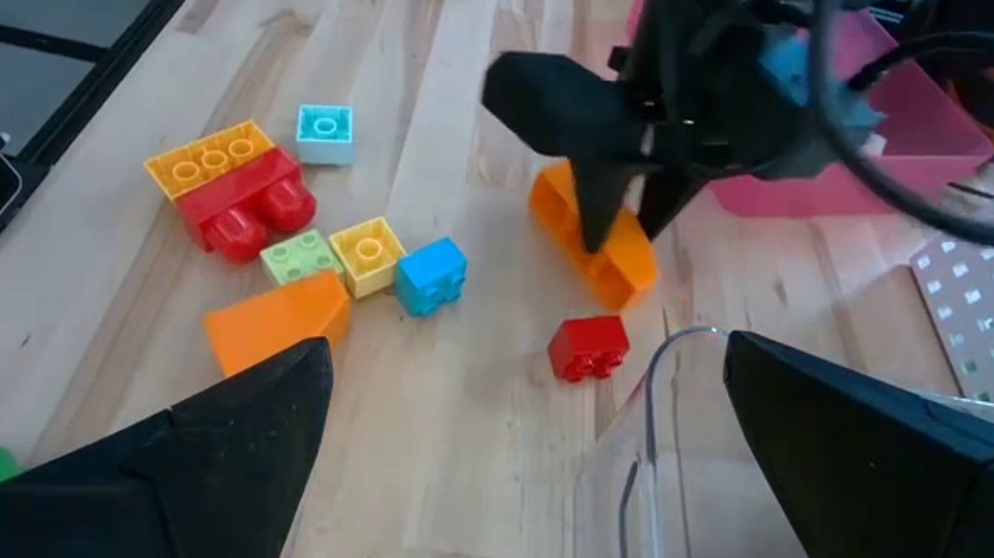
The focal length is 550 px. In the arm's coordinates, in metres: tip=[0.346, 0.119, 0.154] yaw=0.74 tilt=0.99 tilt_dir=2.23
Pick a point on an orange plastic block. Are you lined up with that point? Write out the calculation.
Orange plastic block: at (300, 311)
Going straight down, the gripper lands at: (468, 531)
Offset right in the image ~ -0.084 m
Offset up in the image ~ 0.085 m
Image right, in the arm's axes = (cos(yaw), sin(yaw)) = (cos(0.74), sin(0.74)) = (0.738, 0.674)
Image up, in the arm's axes = (-sin(yaw), cos(yaw)) = (-0.674, 0.738)
Move = offset right * image right + offset up * image up = -0.084 * (0.738, 0.674) + 0.085 * (-0.674, 0.738) = (-0.119, 0.006) m
Goal = tip + move = (0.346, 0.119) + (-0.119, 0.006) = (0.227, 0.125) m
Distance to move = sqrt((-0.119)**2 + 0.006**2) = 0.119 m
Lined up (within 0.02 m)? 0.119 >= 0.02, so no
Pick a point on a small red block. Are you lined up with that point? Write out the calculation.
Small red block: at (587, 345)
Going straight down, the gripper lands at: (468, 531)
Offset right in the image ~ 0.054 m
Offset up in the image ~ 0.082 m
Image right, in the arm's axes = (cos(yaw), sin(yaw)) = (cos(0.74), sin(0.74)) = (0.738, 0.674)
Image up, in the arm's axes = (-sin(yaw), cos(yaw)) = (-0.674, 0.738)
Move = offset right * image right + offset up * image up = 0.054 * (0.738, 0.674) + 0.082 * (-0.674, 0.738) = (-0.015, 0.097) m
Goal = tip + move = (0.346, 0.119) + (-0.015, 0.097) = (0.331, 0.216) m
Distance to move = sqrt((-0.015)**2 + 0.097**2) = 0.098 m
Lined up (within 0.02 m)? 0.098 >= 0.02, so no
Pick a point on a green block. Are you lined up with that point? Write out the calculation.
Green block: at (296, 257)
Going straight down, the gripper lands at: (468, 531)
Offset right in the image ~ -0.095 m
Offset up in the image ~ 0.122 m
Image right, in the arm's axes = (cos(yaw), sin(yaw)) = (cos(0.74), sin(0.74)) = (0.738, 0.674)
Image up, in the arm's axes = (-sin(yaw), cos(yaw)) = (-0.674, 0.738)
Move = offset right * image right + offset up * image up = -0.095 * (0.738, 0.674) + 0.122 * (-0.674, 0.738) = (-0.152, 0.026) m
Goal = tip + move = (0.346, 0.119) + (-0.152, 0.026) = (0.194, 0.145) m
Distance to move = sqrt((-0.152)**2 + 0.026**2) = 0.154 m
Lined up (within 0.02 m)? 0.154 >= 0.02, so no
